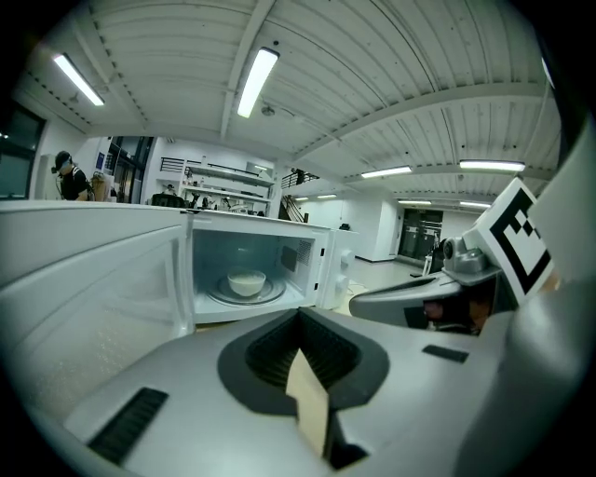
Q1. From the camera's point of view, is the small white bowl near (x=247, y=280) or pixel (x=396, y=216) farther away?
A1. pixel (x=396, y=216)

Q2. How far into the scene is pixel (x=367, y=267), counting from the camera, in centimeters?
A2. roughly 402.1cm

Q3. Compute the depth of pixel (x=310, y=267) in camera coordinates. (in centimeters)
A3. roughly 39.1cm

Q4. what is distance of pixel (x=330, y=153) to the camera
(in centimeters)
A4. roughly 324.7cm

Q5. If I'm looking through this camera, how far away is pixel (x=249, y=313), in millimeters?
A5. roughly 313mm

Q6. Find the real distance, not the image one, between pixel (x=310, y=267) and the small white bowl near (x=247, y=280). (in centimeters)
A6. roughly 17.5cm

